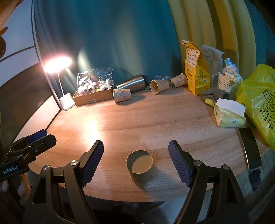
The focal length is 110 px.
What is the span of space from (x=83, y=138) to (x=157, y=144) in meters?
0.279

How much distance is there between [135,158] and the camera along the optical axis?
0.640ft

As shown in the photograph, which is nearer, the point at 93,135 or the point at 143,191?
the point at 143,191

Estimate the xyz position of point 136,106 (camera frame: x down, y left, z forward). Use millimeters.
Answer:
(-31, 2, 480)

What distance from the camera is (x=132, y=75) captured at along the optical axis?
24.76 inches

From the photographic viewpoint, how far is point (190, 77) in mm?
455

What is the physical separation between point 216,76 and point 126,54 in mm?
500

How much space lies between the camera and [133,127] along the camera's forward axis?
0.377 metres

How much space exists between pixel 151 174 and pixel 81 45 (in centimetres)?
66.8

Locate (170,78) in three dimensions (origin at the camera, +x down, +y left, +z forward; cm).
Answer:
(-19.8, -19.3, 56.3)

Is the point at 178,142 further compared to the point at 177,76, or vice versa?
the point at 177,76

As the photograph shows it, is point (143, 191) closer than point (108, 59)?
Yes

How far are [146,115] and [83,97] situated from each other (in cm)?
38.1

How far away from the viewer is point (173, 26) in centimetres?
42.2

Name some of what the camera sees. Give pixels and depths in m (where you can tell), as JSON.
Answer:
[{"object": "tissue pack", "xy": [228, 114]}, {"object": "yellow paper bag", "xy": [196, 69], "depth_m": 0.381}, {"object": "steel tumbler", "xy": [131, 83], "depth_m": 0.550}, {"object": "cardboard box", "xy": [93, 97], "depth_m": 0.558}, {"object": "lit lamp", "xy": [66, 101], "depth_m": 0.582}, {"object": "phone", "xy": [250, 148]}]

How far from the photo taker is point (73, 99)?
552 millimetres

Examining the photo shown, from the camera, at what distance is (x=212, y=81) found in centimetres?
41.2

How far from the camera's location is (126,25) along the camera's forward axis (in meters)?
0.419
